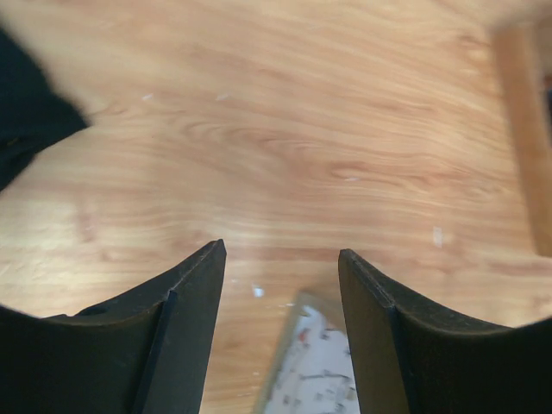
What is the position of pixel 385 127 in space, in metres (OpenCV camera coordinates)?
(0.121, -0.097, 0.392)

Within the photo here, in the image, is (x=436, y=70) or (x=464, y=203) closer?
(x=436, y=70)

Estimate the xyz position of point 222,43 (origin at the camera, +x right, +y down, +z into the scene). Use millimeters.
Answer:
(-54, -153, 308)

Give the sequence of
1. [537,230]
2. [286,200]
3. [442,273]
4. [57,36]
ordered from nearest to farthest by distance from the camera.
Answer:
1. [57,36]
2. [286,200]
3. [442,273]
4. [537,230]

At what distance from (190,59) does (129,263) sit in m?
0.19

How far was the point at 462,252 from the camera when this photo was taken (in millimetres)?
462

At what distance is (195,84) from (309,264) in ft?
0.69

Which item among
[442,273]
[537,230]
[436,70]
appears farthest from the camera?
[537,230]

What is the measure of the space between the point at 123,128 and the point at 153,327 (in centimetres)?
25.1

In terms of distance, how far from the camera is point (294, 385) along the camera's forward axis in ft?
1.10

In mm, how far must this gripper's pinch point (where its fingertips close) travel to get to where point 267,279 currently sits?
201

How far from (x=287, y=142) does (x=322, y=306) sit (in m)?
0.18

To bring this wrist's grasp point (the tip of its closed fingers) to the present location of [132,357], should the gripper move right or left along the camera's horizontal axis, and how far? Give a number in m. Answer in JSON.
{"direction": "left", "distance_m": 0.027}

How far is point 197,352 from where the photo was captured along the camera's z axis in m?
0.11

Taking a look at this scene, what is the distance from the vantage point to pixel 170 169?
0.974ft

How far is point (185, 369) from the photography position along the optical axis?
0.10 metres

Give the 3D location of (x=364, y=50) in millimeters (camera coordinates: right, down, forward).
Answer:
(92, -178, 373)

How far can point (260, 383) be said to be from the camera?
13.69 inches

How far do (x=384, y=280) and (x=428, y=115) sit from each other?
0.38m

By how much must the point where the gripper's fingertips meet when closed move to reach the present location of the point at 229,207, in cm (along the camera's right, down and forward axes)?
(-4.8, -2.1, 17.2)

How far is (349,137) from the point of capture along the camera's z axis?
0.37 meters

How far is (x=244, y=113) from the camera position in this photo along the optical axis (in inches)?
12.65

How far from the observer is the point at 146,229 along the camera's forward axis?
29.2 cm

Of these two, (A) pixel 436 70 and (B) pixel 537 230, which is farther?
(B) pixel 537 230

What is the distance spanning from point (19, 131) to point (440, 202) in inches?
17.39

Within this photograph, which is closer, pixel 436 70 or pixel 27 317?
pixel 27 317

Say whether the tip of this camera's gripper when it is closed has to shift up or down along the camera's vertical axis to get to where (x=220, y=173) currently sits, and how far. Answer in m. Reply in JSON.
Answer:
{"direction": "up", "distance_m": 0.052}
